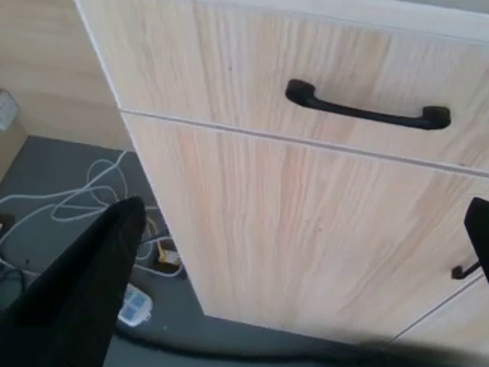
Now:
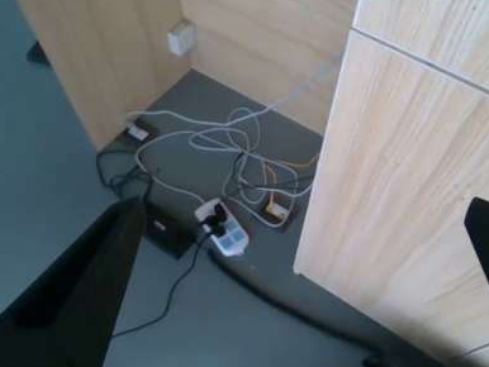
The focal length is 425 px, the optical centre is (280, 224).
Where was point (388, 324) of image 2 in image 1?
[316, 335]
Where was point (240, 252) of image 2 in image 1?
[147, 317]
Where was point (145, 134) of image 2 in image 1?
out of view
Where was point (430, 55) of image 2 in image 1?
[213, 118]
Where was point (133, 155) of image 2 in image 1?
out of view
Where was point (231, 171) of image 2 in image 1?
hidden
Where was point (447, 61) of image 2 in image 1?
[234, 121]
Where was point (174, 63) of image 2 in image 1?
[3, 139]
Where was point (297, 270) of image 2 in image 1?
[209, 314]
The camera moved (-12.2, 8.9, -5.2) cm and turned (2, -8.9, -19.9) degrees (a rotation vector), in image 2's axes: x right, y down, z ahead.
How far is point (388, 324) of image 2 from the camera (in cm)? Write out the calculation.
Same point in image 1: (316, 335)
Lens distortion: small
Corrected for the turn = (316, 335) rotated by (-2, 8.9, 19.9) degrees = (339, 370)
Parallax in x = 339 - 388 = -49 px
Pixels from centre = 339 - 280 = 59 px
Depth = (focal length * move right - pixels from centre * move ahead) / parallax = (425 * (-12.2) - 59 * (-5.2)) / (-49) = (-5185 - (-306.8)) / (-49) = -4878.2 / (-49) = 99.6 cm
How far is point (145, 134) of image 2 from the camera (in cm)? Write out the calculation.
Same point in image 1: out of view, so can't triangulate
Depth by eye ~ 122.8 cm
